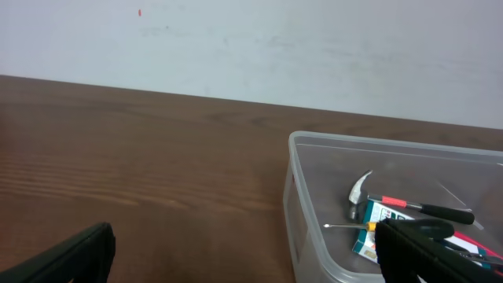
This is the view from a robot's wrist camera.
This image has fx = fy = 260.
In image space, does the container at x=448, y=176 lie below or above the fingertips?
above
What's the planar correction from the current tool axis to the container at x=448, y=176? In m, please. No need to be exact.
right: 0.28; down: 0.13
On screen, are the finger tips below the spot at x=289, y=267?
no
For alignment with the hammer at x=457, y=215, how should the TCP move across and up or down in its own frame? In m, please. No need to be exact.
right: 0.27; down: 0.16
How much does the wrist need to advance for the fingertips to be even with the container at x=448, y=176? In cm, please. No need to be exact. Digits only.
23
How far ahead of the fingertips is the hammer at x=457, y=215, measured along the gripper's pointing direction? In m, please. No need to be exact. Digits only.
0.19
